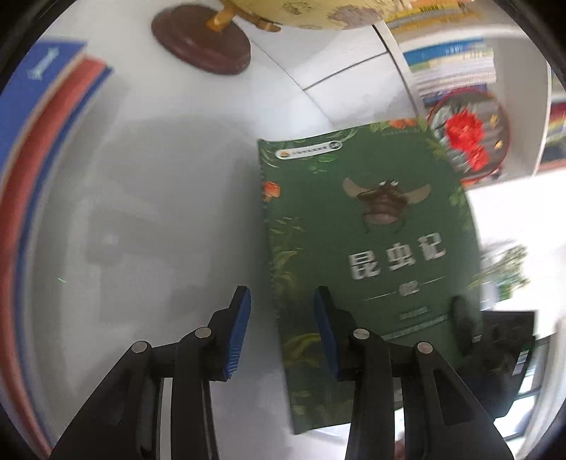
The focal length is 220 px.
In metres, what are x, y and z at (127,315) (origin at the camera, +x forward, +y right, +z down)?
(0.086, -0.078, 0.041)

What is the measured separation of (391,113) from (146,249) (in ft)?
1.492

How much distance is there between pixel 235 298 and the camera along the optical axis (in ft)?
0.340

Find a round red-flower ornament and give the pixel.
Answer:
[467, 134]

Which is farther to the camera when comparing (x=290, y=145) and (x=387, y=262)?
(x=290, y=145)

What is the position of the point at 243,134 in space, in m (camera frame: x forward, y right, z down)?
(0.179, -0.034, -0.091)

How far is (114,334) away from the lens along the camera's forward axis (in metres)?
0.077

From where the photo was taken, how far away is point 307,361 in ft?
0.373

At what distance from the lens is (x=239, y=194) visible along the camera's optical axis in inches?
6.47

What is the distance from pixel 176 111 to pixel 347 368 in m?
0.183

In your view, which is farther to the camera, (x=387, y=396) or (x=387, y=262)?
(x=387, y=262)

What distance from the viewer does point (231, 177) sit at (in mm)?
161

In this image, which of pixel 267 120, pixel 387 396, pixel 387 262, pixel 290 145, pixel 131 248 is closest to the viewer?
pixel 387 396

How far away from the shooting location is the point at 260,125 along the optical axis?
201 millimetres

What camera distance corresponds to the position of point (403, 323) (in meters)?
0.104

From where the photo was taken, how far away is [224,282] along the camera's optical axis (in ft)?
0.455

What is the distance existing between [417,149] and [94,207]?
0.214 m

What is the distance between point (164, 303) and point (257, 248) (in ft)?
0.272
